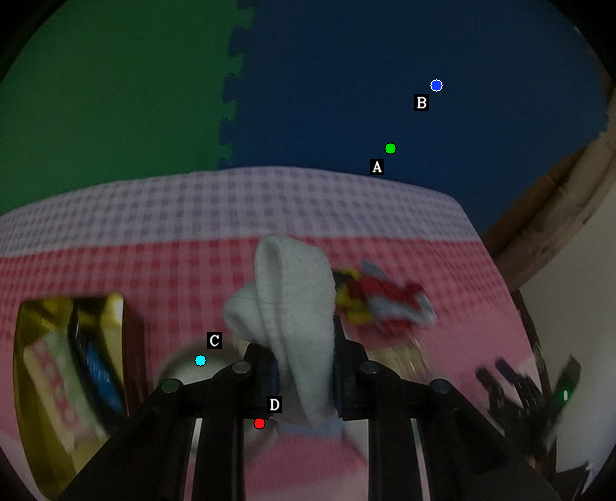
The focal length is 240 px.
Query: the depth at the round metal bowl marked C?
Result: 165 mm.
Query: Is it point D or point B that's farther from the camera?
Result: Point B.
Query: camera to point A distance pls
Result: 395 mm.
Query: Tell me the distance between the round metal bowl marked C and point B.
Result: 507 mm.
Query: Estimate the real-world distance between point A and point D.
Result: 464 mm.
